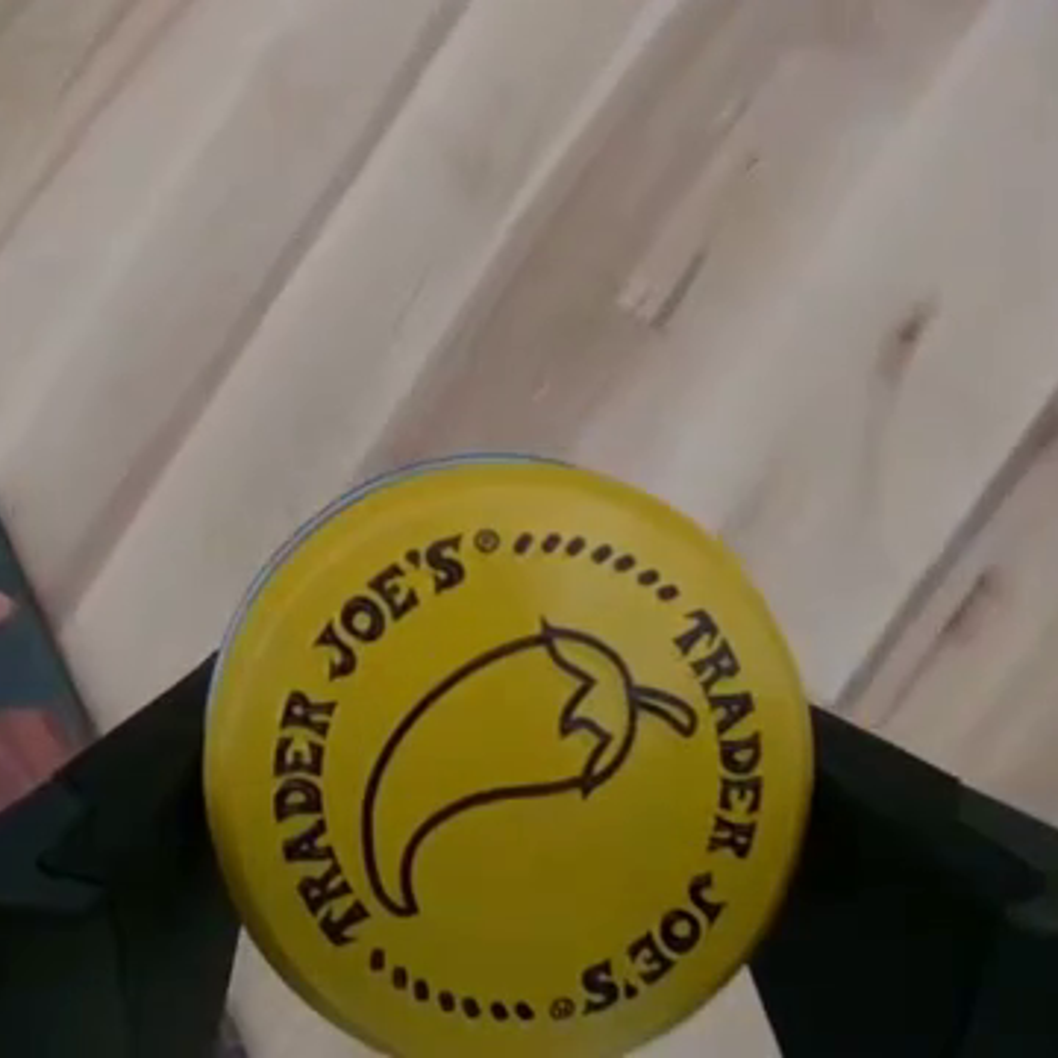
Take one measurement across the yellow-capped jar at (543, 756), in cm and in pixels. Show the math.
Real size ≈ 4.8 cm
Endpoints: (204, 756), (812, 756)
Size in the image = 812 − 204 = 608 px
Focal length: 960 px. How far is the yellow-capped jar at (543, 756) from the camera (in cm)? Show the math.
Depth = focal length × real size / size in the image = 960 × 4.8 / 608 = 7.6 cm
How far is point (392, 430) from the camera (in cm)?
30.0
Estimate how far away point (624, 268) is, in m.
0.298
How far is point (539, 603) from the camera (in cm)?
7.2
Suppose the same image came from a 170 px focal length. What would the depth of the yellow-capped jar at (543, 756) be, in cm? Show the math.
Depth = focal length × real size / size in the image = 170 × 4.8 / 608 = 1.3 cm
